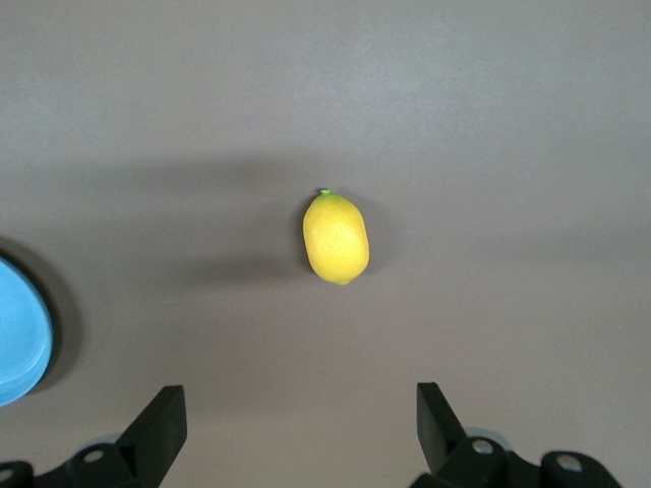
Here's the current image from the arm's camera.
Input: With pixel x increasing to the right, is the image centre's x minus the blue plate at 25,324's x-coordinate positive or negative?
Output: positive
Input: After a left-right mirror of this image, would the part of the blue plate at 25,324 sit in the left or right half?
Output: right
